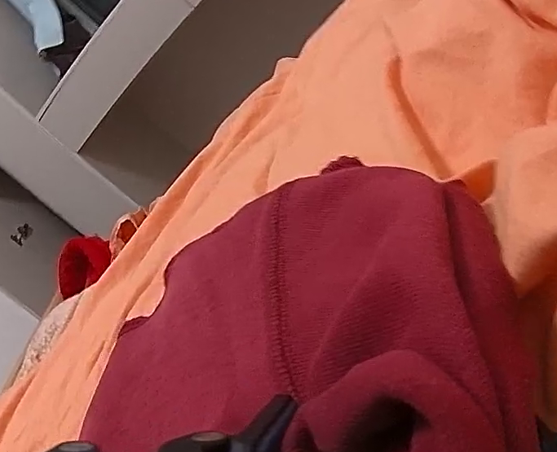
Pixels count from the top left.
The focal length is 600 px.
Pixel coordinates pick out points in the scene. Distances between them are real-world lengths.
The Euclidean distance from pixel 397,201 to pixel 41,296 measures 2.31 m.
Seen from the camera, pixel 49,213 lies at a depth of 2.48 m.
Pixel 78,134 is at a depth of 2.02 m.
